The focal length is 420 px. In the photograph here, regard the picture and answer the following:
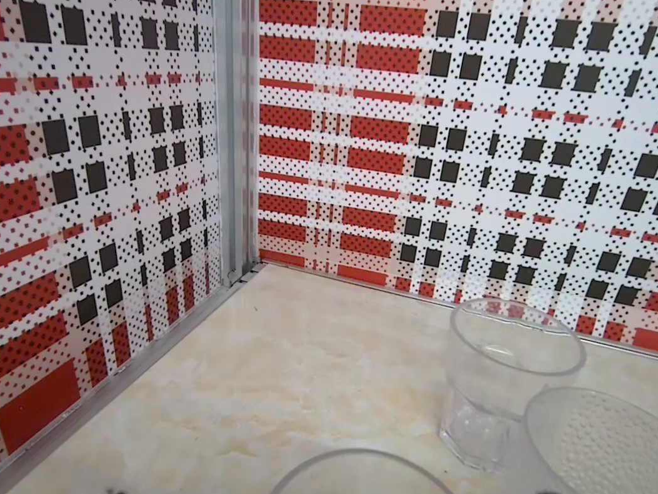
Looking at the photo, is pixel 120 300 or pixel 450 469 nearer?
pixel 450 469

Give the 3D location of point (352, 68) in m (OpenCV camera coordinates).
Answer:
(0.026, -0.183, 0.481)

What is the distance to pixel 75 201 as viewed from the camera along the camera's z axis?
338mm

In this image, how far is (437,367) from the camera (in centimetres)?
38.2

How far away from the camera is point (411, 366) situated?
1.251 feet

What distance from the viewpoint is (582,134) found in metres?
0.44

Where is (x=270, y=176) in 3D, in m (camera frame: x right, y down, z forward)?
(-0.076, -0.083, 0.551)

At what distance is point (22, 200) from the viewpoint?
295 mm

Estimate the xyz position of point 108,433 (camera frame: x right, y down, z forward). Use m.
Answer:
(-0.154, 0.122, 0.285)

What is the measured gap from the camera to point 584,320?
505 millimetres

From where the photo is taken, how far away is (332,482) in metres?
0.17

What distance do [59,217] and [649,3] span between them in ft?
1.73

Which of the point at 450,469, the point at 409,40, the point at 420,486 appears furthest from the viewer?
the point at 409,40

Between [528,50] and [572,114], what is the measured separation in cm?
7.5

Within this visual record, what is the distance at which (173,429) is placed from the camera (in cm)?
29.3

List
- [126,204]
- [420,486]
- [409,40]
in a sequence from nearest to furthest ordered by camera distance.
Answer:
1. [420,486]
2. [126,204]
3. [409,40]

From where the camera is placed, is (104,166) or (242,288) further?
(242,288)

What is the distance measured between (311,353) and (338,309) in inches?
3.25

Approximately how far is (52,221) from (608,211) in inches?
20.82

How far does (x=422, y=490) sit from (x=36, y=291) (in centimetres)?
30.5

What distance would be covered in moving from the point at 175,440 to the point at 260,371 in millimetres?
91

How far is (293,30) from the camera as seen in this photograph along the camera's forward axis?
0.48 metres

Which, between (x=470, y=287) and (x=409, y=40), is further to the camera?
(x=470, y=287)
